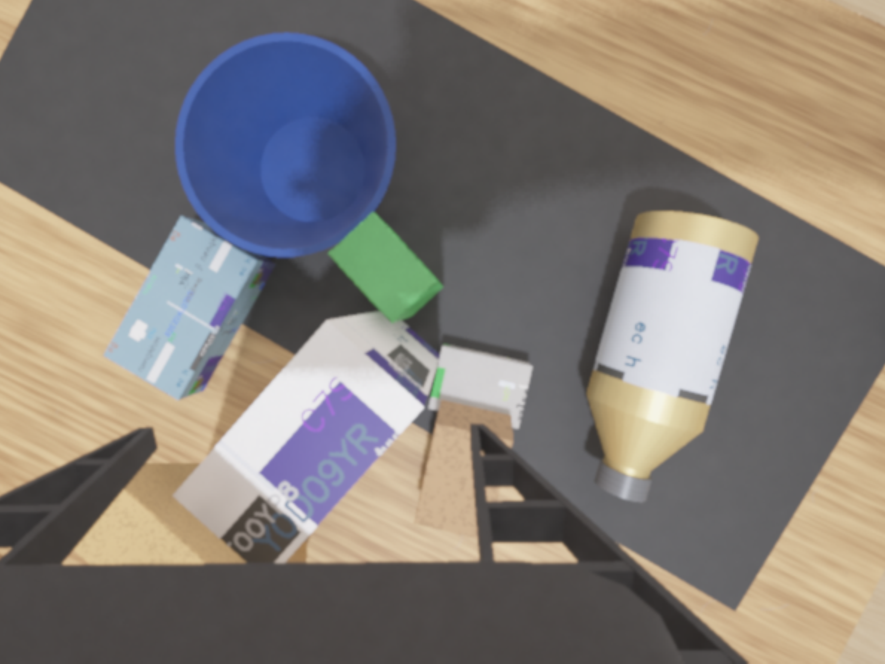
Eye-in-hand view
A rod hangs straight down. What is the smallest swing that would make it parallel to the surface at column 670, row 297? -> 64 deg
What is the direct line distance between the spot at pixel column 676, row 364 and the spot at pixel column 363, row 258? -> 17 cm
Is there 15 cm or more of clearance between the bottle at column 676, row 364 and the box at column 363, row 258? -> No
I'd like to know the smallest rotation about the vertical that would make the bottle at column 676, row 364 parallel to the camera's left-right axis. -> 75 deg
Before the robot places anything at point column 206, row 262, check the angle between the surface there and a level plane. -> 0 deg
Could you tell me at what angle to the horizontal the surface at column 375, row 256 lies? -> 0 deg
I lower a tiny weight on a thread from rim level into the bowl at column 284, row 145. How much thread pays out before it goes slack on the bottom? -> 5 cm
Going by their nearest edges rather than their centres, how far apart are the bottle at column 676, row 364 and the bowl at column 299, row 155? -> 14 cm
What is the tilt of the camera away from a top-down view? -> 4 deg
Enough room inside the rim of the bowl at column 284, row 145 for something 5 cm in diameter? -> Yes
